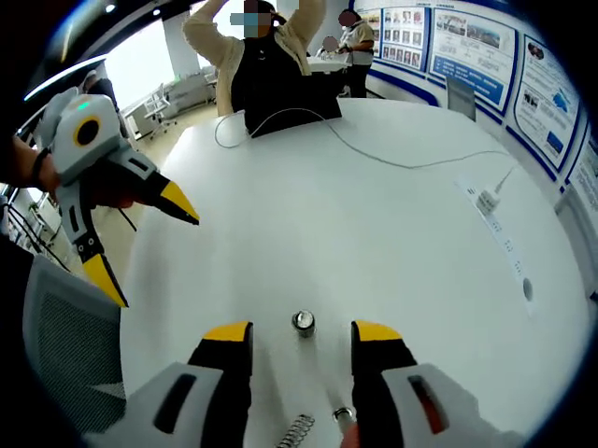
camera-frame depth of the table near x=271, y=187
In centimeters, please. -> In this image, the depth of the table near x=271, y=187 is roughly 27.4 centimeters.
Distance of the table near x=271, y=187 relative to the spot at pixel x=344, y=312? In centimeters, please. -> The actual distance between the spot at pixel x=344, y=312 and the table near x=271, y=187 is close to 19.3 centimeters.
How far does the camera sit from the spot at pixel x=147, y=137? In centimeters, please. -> The spot at pixel x=147, y=137 appears at a camera distance of 265.4 centimeters.
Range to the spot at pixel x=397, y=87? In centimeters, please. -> Seen from the camera, the spot at pixel x=397, y=87 lies at a depth of 207.9 centimeters.
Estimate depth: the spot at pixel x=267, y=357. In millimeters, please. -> The distance from the camera to the spot at pixel x=267, y=357 is 147 millimeters.
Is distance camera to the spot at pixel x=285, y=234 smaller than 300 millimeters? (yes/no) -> Yes
